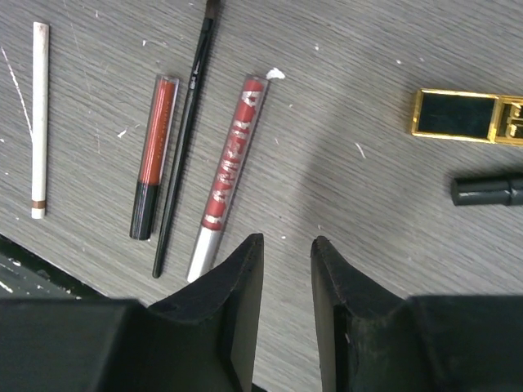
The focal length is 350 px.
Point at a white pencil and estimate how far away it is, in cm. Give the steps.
Pixel: (39, 120)
Edges: (37, 218), (41, 23)
Apparent span = √((41 − 37)² + (218 − 23)²) = 195 px
Actual span ≈ 12.7 cm
Distance = focal length × actual span ÷ apparent span = 350 × 12.7 ÷ 195 = 22.8 cm
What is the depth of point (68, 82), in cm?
22.5
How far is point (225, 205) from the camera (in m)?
0.214
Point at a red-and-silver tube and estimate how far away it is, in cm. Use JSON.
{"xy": [228, 175], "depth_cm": 20.7}
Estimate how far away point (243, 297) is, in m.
0.092
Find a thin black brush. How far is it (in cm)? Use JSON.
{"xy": [185, 139], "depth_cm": 21.4}
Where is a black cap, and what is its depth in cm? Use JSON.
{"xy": [144, 212], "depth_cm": 22.5}
